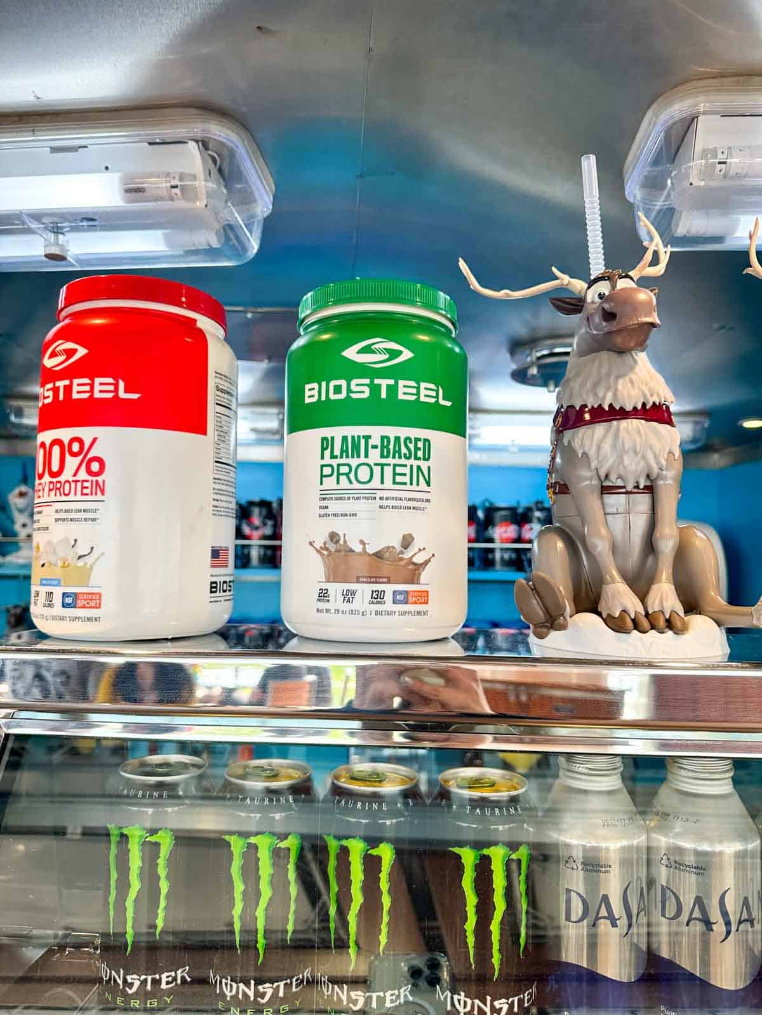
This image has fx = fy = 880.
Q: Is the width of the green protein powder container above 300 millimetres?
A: No.
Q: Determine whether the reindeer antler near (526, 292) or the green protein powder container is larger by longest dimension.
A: green protein powder container
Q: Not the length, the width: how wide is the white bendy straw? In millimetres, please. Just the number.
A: 11
